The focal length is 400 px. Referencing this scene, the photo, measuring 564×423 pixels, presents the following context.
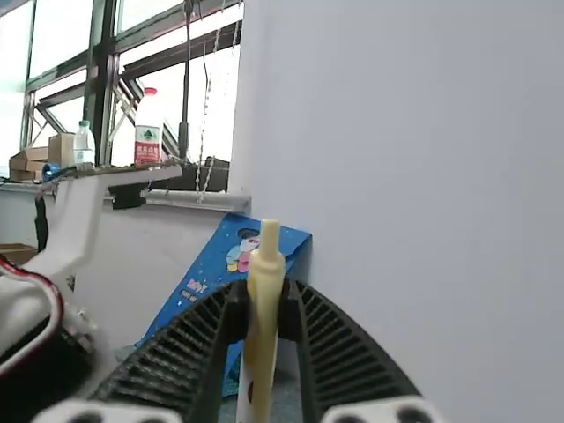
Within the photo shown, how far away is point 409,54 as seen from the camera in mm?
541

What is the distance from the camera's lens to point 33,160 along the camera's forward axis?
193.2cm

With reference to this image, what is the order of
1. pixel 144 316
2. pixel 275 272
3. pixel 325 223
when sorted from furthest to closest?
pixel 144 316 > pixel 325 223 > pixel 275 272

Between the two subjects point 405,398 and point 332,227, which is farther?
point 332,227

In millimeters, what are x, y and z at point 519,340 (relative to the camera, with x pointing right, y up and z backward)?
(241, -135, -419)

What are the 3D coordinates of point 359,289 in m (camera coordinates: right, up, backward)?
(0.096, -0.108, -0.555)

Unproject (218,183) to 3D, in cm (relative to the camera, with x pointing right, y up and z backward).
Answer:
(-16.1, 6.3, -88.2)

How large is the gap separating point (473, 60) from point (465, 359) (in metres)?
0.352

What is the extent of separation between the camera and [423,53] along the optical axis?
0.526 m

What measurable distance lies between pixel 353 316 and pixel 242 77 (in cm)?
50.3

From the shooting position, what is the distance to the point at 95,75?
1922 millimetres

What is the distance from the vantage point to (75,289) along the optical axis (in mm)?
1274

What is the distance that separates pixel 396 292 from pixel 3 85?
3.296m

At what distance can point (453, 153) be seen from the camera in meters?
0.486

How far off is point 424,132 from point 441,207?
101 millimetres

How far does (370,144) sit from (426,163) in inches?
3.63

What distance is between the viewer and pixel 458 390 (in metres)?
0.453

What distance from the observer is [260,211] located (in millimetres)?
706

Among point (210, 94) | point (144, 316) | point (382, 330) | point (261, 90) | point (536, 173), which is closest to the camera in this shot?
point (536, 173)

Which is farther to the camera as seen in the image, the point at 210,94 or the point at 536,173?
the point at 210,94

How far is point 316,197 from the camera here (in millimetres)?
624

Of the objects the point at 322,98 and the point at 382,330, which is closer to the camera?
the point at 382,330

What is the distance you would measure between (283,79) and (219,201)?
255 mm
